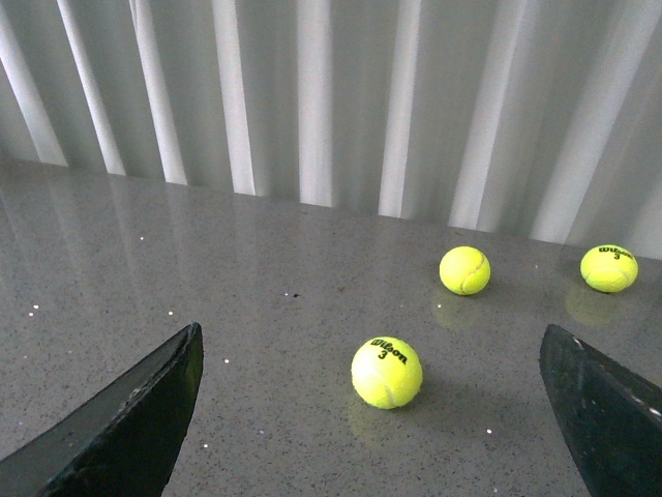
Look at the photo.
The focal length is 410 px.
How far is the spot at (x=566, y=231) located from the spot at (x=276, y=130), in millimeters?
533
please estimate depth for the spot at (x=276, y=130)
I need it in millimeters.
744
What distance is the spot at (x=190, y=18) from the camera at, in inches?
26.5
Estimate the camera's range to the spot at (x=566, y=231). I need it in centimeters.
69.7
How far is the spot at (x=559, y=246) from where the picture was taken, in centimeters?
70.5
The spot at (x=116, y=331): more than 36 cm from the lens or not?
yes
